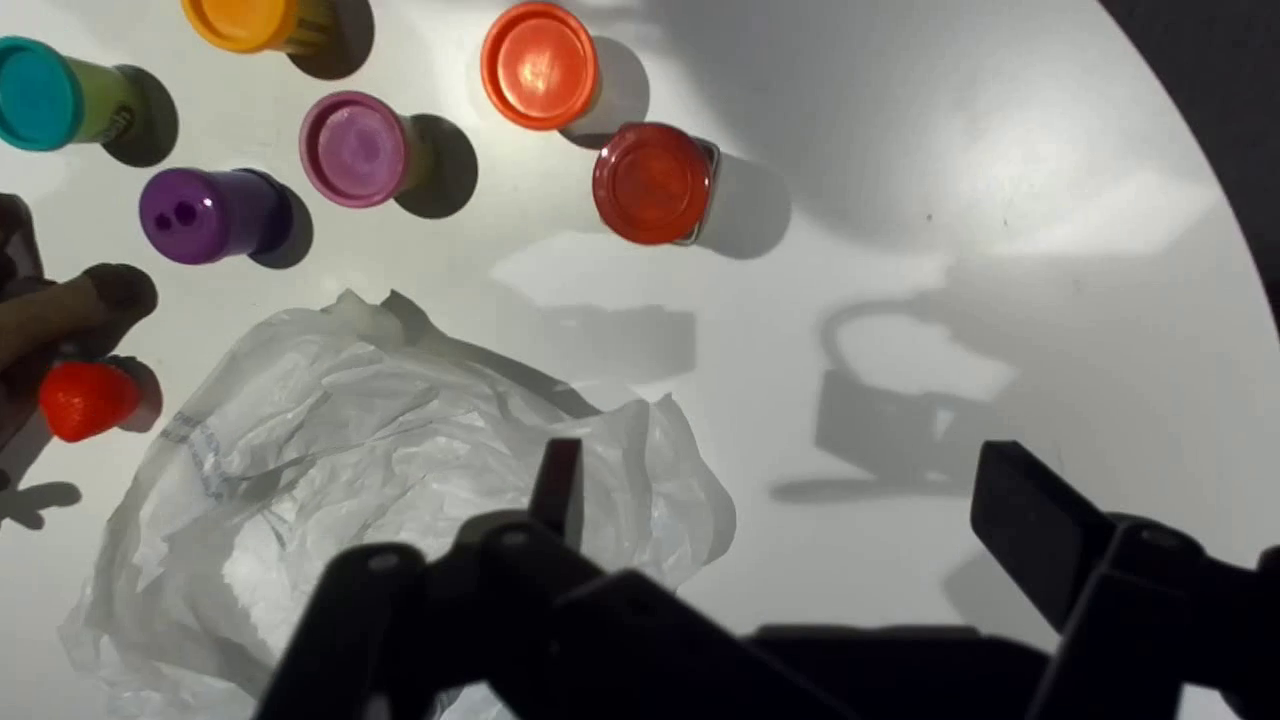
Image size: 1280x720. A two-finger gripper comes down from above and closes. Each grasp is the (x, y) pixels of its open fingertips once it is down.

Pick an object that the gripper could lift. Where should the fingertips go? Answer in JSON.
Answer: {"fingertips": [[118, 446], [119, 338]]}

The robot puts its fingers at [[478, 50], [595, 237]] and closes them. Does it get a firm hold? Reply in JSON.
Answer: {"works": false, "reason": "slips"}

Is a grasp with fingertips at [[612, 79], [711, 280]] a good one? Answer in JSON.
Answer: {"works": true}

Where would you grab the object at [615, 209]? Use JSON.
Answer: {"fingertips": [[644, 99], [673, 263]]}

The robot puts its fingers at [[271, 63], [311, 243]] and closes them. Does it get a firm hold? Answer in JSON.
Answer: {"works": false, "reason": "misses"}

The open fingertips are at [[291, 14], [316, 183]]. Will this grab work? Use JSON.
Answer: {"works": false, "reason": "slips"}

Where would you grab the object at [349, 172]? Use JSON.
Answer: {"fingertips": [[379, 74], [386, 225]]}

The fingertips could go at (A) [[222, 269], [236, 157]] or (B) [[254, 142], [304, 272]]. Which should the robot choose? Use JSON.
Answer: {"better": "A", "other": "slips"}

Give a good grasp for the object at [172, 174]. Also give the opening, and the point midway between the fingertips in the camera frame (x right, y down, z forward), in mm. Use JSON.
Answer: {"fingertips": [[207, 145], [237, 278]], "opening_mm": 66, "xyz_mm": [-214, -76, 373]}

